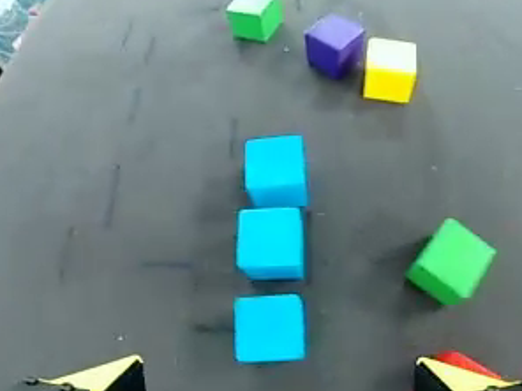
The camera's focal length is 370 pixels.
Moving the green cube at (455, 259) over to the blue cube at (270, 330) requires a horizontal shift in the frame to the left.
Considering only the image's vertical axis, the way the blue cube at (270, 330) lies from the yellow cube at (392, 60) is down.
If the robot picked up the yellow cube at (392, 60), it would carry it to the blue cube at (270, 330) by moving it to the left in the frame.
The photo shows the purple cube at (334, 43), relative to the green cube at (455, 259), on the left.
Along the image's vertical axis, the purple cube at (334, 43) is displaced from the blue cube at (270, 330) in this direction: up.
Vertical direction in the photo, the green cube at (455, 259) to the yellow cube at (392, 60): up.
